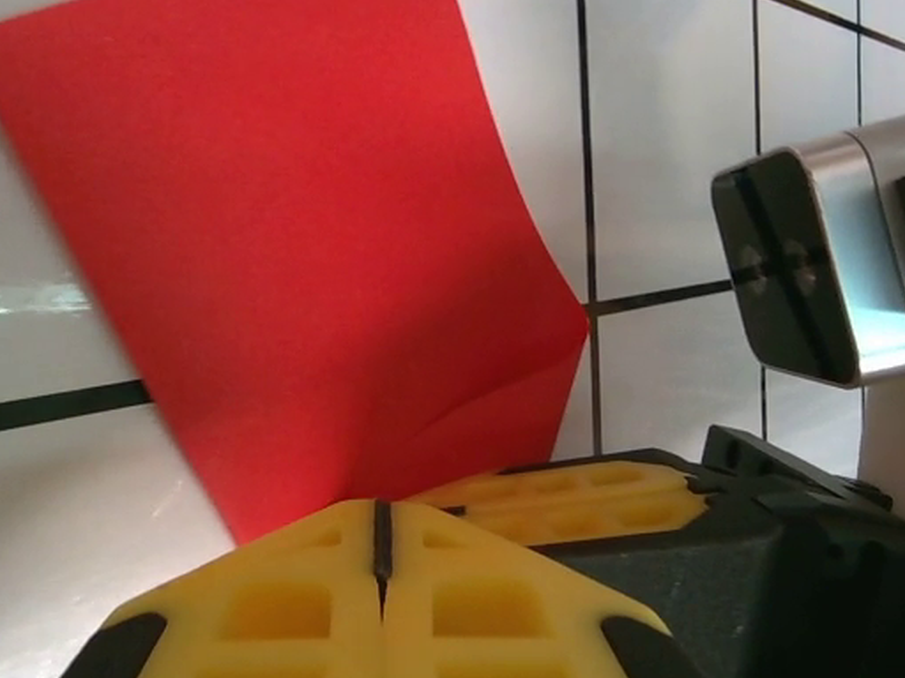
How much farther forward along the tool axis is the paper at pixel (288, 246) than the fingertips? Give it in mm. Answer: 47 millimeters forward.
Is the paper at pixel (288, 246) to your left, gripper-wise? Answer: Yes
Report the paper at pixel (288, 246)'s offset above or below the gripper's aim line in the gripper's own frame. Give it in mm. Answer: 22 millimeters up.
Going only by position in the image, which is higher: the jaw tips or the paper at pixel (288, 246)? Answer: The paper at pixel (288, 246).
